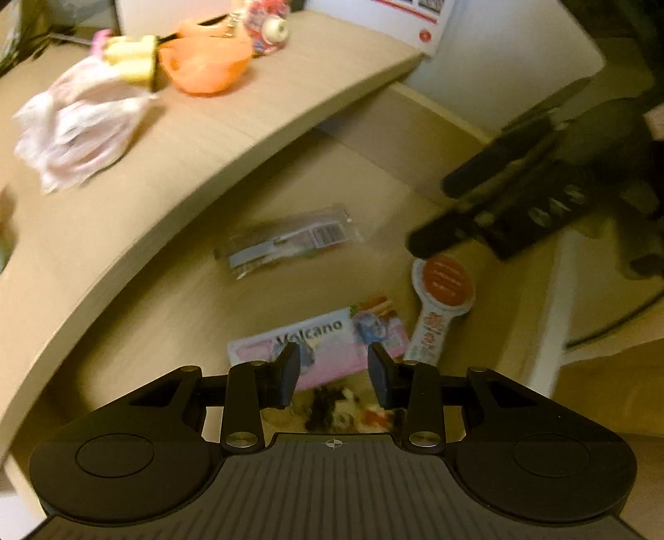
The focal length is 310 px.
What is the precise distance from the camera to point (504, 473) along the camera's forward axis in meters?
0.044

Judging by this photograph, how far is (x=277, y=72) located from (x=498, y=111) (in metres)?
0.184

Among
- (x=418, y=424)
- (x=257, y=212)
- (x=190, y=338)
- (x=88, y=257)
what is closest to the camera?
(x=418, y=424)

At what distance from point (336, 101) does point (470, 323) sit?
0.582ft

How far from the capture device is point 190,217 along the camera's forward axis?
0.418ft

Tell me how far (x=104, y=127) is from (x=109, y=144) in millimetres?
12

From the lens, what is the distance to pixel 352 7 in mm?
212

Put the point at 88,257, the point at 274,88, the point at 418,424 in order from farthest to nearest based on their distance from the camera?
1. the point at 274,88
2. the point at 88,257
3. the point at 418,424

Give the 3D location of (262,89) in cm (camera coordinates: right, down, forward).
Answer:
(-4.2, -10.7, 15.5)

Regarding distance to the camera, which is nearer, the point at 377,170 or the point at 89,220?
the point at 89,220

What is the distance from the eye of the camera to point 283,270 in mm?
238

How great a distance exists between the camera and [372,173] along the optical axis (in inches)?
11.60

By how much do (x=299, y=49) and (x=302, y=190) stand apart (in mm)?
126

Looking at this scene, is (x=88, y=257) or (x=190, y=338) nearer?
(x=88, y=257)

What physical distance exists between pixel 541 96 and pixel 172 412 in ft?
0.973

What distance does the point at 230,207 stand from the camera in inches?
10.01

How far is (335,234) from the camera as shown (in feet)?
0.835

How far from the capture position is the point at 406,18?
0.195 m

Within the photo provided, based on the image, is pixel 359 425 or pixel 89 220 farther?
pixel 359 425

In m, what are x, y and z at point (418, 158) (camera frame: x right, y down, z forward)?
(0.077, -0.106, 0.264)

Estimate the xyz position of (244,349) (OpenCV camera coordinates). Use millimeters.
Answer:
(-60, 51, 196)

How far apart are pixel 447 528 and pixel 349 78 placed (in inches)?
8.53

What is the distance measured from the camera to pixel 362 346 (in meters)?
0.200
